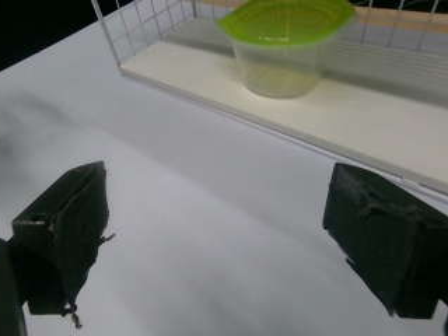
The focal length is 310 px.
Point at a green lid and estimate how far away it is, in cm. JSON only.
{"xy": [268, 23], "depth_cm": 27.6}
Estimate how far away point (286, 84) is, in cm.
26.7
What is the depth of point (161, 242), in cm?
21.9
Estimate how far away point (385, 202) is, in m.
0.07
